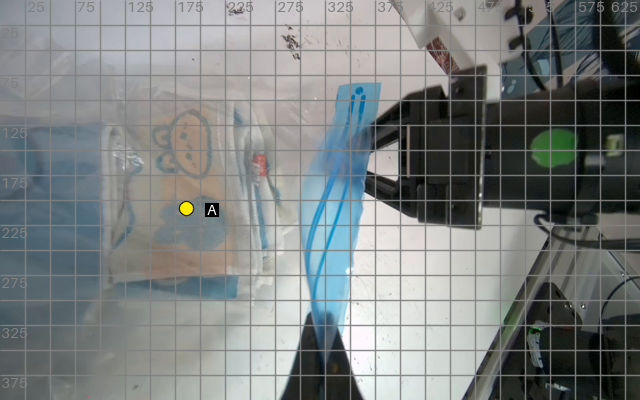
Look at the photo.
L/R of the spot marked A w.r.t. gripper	Left.
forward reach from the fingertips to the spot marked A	5.3 inches.
